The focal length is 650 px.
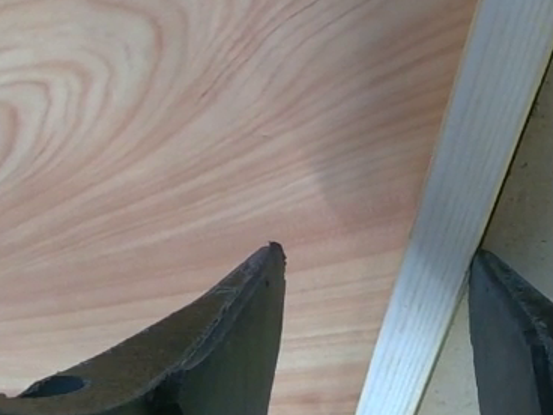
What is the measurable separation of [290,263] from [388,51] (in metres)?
0.073

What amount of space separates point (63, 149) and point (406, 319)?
0.395ft

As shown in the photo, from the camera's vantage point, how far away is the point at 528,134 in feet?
0.421

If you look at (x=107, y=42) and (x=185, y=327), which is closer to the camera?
(x=185, y=327)

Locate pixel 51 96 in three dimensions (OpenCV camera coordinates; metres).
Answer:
(-0.065, -0.033, 0.203)

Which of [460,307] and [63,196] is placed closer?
[460,307]

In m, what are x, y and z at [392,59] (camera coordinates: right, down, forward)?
(0.026, -0.033, 0.143)

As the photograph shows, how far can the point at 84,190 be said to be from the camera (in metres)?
0.219

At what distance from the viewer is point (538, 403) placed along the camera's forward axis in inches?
3.23

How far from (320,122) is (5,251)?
151 millimetres

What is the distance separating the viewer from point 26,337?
0.283 metres

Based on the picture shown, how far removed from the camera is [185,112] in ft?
0.593

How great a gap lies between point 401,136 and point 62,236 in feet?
0.444

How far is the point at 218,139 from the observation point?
0.591ft

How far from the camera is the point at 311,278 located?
190 mm

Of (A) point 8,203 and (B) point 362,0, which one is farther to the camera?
(A) point 8,203

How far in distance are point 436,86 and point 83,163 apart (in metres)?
0.118

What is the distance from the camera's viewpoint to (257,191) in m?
0.183

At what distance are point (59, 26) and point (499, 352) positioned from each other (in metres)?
0.146

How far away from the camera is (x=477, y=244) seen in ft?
0.452

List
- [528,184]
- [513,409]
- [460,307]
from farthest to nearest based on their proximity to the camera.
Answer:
[460,307]
[528,184]
[513,409]

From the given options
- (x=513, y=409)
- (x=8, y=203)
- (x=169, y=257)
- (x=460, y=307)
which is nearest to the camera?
(x=513, y=409)

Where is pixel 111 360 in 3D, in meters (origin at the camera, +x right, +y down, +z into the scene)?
(-0.021, 0.020, 0.089)
